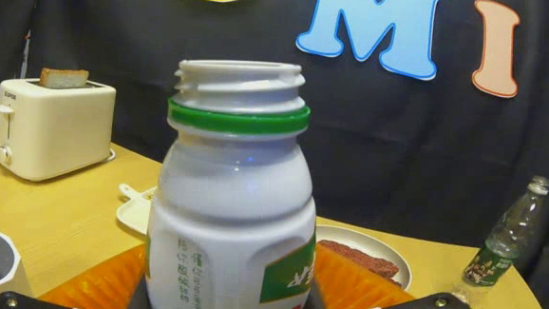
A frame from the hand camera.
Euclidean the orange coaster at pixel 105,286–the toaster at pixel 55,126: 44.8 cm.
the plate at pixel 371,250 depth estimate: 45.7 cm.
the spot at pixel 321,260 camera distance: 12.8 cm.
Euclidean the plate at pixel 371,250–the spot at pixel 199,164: 44.9 cm.
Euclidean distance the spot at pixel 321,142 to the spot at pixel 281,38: 28.5 cm.
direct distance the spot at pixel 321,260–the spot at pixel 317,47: 62.6 cm.
